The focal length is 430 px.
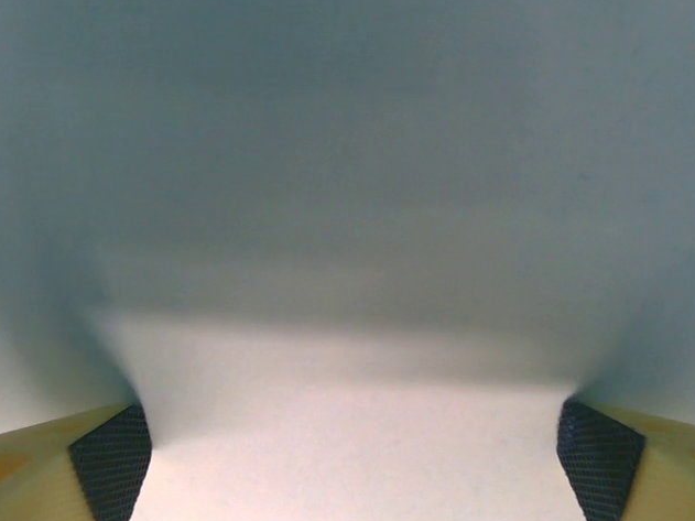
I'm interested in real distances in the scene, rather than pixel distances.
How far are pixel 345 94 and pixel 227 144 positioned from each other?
21mm

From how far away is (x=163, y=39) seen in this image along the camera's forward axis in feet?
0.210

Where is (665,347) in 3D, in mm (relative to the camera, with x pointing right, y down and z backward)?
(62, 17, -83)

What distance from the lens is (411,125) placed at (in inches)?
2.67

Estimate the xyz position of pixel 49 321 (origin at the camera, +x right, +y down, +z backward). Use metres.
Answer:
(-0.058, 0.012, -0.084)

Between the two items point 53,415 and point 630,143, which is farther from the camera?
point 53,415

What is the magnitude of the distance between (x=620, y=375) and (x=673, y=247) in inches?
1.09

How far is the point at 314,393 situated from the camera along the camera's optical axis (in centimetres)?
8.9

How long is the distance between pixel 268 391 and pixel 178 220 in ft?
0.128

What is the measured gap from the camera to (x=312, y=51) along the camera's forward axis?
0.064 metres

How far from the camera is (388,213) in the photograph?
0.242ft

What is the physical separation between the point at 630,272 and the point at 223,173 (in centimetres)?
7.4

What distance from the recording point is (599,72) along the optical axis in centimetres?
6.4

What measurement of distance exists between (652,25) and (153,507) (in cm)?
13.8

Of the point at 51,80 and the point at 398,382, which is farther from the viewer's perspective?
the point at 398,382

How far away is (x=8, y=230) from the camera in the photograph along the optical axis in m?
0.077

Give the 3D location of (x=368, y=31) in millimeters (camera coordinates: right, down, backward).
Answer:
(3, -33, -63)

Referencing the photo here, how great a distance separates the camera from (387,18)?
62 mm

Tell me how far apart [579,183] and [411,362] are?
1.75 inches

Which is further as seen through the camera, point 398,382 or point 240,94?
point 398,382

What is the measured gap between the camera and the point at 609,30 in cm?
6.2
